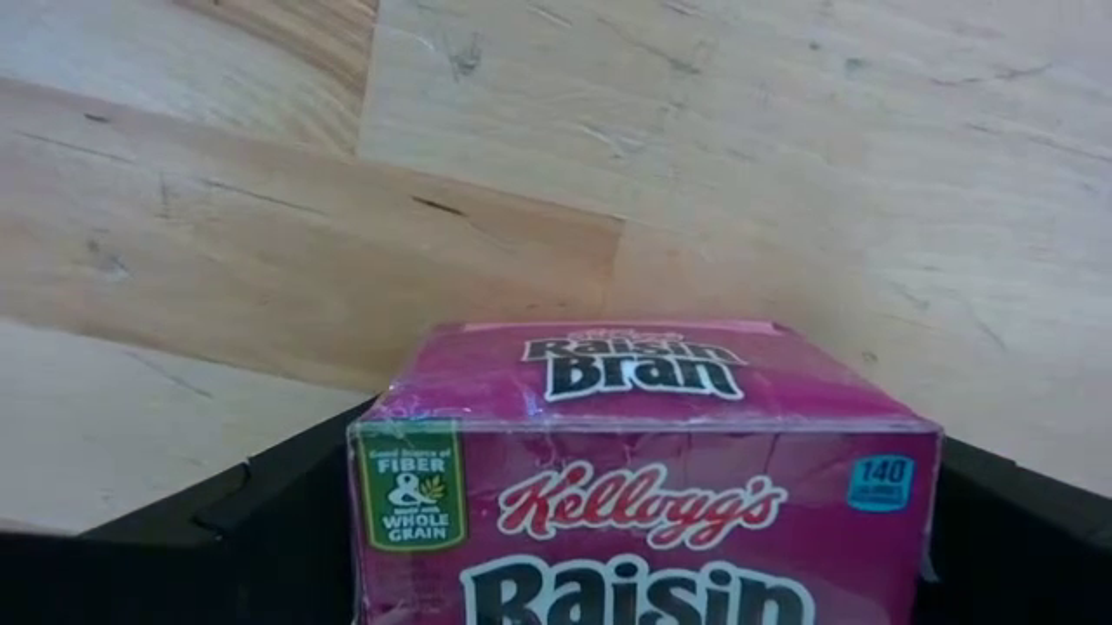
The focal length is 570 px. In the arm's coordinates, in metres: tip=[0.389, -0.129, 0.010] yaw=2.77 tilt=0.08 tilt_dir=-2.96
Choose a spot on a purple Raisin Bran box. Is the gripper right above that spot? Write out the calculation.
Purple Raisin Bran box: pixel (643, 478)
Going straight down, the gripper lands at: (612, 415)
Gap right in the image ≈ -0.003 m
Gap up in the image ≈ 0.013 m (measured in the arm's xy plane; from this camera angle, the point appears below the landing spot)
Image right, in the arm's axes = (cos(yaw), sin(yaw)) = (cos(2.77), sin(2.77)) = (-0.932, 0.363)
Image up, in the arm's axes = (-sin(yaw), cos(yaw)) = (-0.363, -0.932)
Move = gap right * image right + gap up * image up = -0.003 * (-0.932, 0.363) + 0.013 * (-0.363, -0.932) = (-0.002, -0.013) m
Target = tip + move = (0.389, -0.129) + (-0.002, -0.013) = (0.387, -0.142) m
Length of the move = sqrt((-0.002)^2 + (-0.013)^2) = 0.013 m
Lined up (within 0.02 m)? 0.013 < 0.02, so yes
